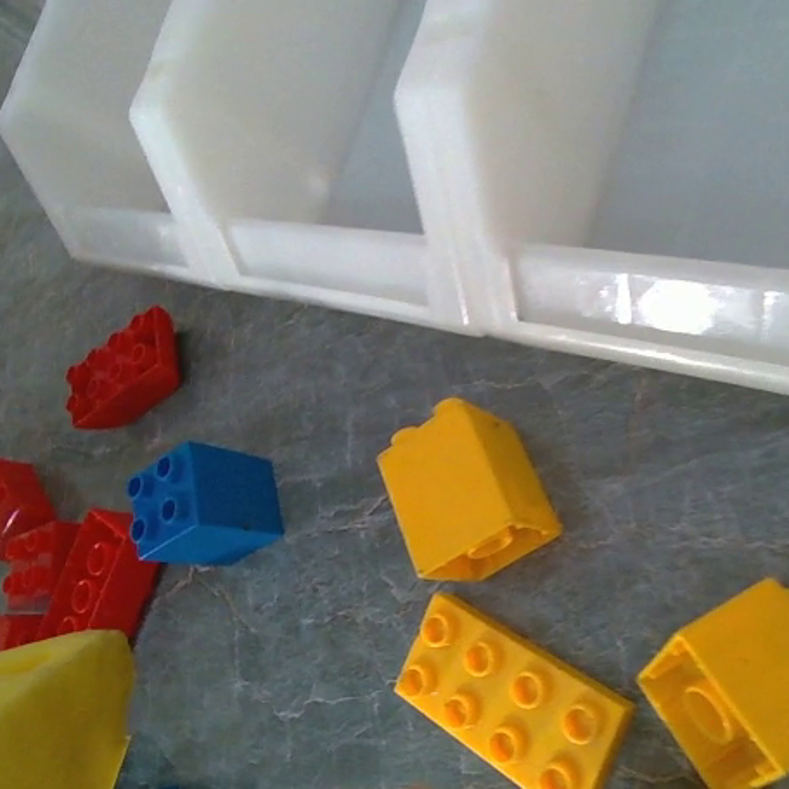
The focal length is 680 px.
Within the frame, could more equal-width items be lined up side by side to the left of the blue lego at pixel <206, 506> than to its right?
no
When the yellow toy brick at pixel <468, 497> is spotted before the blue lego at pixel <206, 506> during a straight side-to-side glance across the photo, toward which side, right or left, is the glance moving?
left
